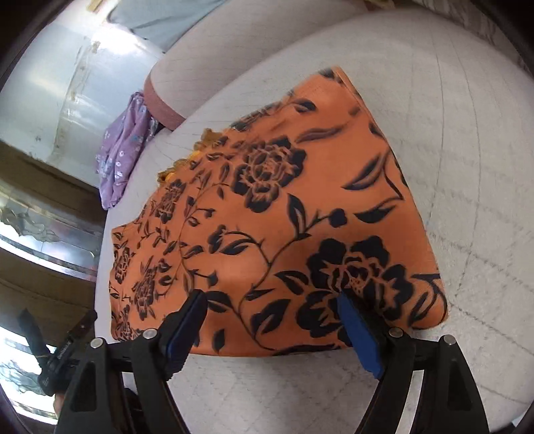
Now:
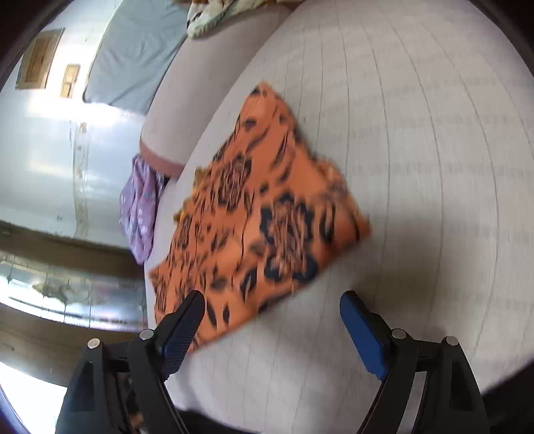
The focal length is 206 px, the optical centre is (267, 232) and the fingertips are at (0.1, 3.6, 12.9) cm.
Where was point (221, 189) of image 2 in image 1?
[241, 172]
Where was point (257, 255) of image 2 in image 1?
[292, 291]
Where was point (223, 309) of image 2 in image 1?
[215, 331]
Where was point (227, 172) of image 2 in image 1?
[255, 153]
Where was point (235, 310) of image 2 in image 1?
[237, 340]
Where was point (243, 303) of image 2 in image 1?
[252, 336]
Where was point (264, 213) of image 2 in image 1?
[325, 247]
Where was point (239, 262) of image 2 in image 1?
[257, 284]
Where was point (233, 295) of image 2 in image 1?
[237, 321]
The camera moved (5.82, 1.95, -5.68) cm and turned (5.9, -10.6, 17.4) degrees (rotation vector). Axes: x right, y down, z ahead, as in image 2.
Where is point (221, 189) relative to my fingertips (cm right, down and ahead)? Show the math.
Same point in image 1: (241, 172)
Lens distortion: small
Without the rotation = (241, 172) rotated by (-5.9, 10.6, -17.4) degrees = (266, 199)
Parallax in x = 266 - 221 = 45 px
Pixels from centre = 266 - 267 = -1 px
Depth = (focal length * move right - pixels from centre * move ahead) / parallax = (206 * 5.82 - (-1) * (-5.68)) / 45 = (1198.92 - 5.68) / 45 = 1193.24 / 45 = 26.5 cm
Right of the camera ~ -6.0 cm
Down from the camera ~ -5.8 cm
From the fingertips = (right, down, depth) - fingertips = (-6.0, -5.8, 26.5) - (0.1, 3.6, 12.9) = (-6.1, -9.4, 13.6) cm
Would closing now pinch that exact spot? no
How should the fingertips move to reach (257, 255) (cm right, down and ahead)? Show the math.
Same point in image 1: (292, 291)
Lens distortion: small
Without the rotation = (292, 291) rotated by (-5.9, 10.6, -17.4) degrees = (355, 301)
Parallax in x = 355 - 257 = 98 px
Pixels from centre = 355 - 267 = 88 px
Depth = (focal length * move right - pixels from centre * move ahead) / parallax = (206 * 5.82 - 88 * (-5.68)) / 98 = (1198.92 - (-499.84)) / 98 = 1698.76 / 98 = 17.3 cm
Right of the camera = (x - centre x) * depth / focal length = (257 - 267) * 17.3 / 206 = -0.8 cm
Down from the camera = (y - centre y) * depth / focal length = (255 - 232) * 17.3 / 206 = 1.9 cm
From the fingertips = (right, down, depth) - fingertips = (-0.8, 1.9, 17.3) - (0.1, 3.6, 12.9) = (-0.9, -1.7, 4.4) cm
Would closing now pinch that exact spot? no
